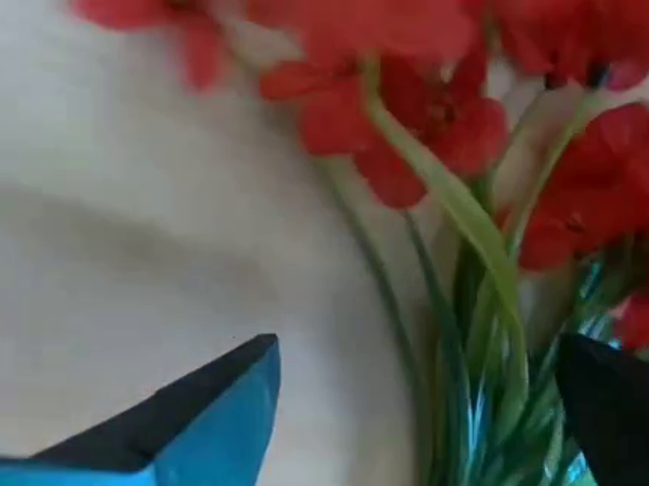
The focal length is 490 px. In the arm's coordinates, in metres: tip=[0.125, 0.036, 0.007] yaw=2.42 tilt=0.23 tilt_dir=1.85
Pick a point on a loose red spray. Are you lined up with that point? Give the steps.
Loose red spray: at (465, 133)
Going straight down, the gripper lands at: (404, 304)
Gap right in the picture ≈ 0.011 m
Gap up in the picture ≈ 0.045 m
Picture right, in the arm's axes = (cos(yaw), sin(yaw)) = (cos(2.42), sin(2.42)) = (-0.751, 0.661)
Picture up, in the arm's axes = (-sin(yaw), cos(yaw)) = (-0.661, -0.751)
Move = gap right × picture right + gap up × picture up = 0.011 × (-0.751, 0.661) + 0.045 × (-0.661, -0.751) = (-0.038, -0.027) m
Target = tip + move = (0.125, 0.036) + (-0.038, -0.027) = (0.087, 0.009) m
Distance to move = √((-0.038)² + (-0.027)²) = 0.047 m
Lined up (within 0.02 m)? 0.047 ≥ 0.02, so no
